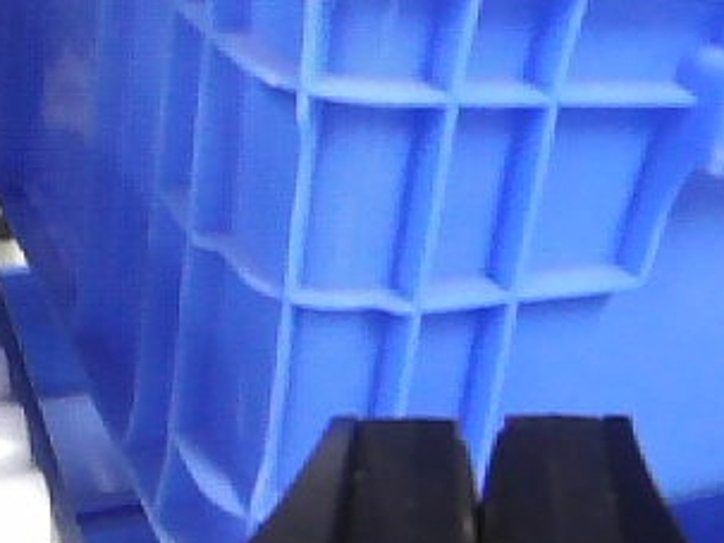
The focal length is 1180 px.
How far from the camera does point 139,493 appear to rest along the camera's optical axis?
32.7 cm

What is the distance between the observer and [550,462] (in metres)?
0.101

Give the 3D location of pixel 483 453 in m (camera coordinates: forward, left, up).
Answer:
(0.296, -0.030, -0.045)

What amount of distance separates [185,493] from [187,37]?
0.117 meters

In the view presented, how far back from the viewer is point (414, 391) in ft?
0.940

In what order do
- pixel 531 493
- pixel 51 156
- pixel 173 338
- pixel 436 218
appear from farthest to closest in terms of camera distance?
pixel 51 156
pixel 173 338
pixel 436 218
pixel 531 493

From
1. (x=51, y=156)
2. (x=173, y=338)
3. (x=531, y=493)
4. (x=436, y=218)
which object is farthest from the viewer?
(x=51, y=156)

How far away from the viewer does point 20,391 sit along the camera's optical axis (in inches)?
14.62

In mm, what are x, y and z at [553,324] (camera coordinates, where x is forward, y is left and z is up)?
(301, -49, -14)

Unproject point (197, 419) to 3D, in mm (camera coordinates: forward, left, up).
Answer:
(313, 42, -38)

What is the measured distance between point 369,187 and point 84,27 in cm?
15.3

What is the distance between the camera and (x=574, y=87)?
0.873 feet

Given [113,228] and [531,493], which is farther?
[113,228]

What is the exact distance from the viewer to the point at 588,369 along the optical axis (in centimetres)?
31.4

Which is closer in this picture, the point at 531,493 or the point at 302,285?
the point at 531,493

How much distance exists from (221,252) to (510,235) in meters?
0.068

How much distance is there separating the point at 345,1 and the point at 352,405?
96 mm

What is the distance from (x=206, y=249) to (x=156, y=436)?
0.070 metres

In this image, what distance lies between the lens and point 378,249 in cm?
27.0

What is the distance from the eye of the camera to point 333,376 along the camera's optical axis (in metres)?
0.276

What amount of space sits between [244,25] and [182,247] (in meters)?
0.071

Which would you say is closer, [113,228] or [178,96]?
[178,96]

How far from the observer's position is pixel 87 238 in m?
0.393
